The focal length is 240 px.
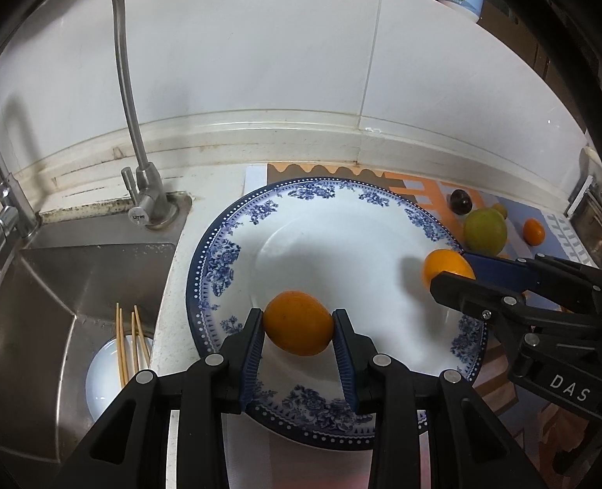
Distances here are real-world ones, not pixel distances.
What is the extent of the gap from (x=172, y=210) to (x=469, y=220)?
290mm

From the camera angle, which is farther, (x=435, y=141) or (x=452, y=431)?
(x=435, y=141)

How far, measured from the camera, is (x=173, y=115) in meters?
0.22

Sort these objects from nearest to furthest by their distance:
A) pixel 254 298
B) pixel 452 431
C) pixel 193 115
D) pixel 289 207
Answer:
pixel 452 431 < pixel 254 298 < pixel 289 207 < pixel 193 115

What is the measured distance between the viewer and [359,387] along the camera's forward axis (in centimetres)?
6.7

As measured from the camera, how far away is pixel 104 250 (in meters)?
0.18

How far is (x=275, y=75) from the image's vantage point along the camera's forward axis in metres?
0.21

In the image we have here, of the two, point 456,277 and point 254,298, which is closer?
point 456,277

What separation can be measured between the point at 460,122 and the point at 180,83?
35.3 centimetres

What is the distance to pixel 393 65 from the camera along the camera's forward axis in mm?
197

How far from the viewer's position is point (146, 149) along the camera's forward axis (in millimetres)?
230

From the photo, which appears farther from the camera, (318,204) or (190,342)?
(318,204)

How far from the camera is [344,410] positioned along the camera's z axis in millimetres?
97

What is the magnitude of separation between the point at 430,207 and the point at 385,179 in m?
0.06

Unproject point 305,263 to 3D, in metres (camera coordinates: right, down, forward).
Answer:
(0.003, 0.013, 0.166)

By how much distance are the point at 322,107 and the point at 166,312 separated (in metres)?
0.25

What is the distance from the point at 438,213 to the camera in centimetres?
23.1

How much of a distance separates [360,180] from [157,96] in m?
0.25

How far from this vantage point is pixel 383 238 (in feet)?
0.62

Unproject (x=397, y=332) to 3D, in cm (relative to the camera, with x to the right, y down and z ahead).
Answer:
(6.1, 5.5, 13.5)

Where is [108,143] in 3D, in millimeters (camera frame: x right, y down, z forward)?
(-246, -133, 213)

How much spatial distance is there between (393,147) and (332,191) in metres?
0.12

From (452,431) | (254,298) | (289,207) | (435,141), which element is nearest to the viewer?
(452,431)
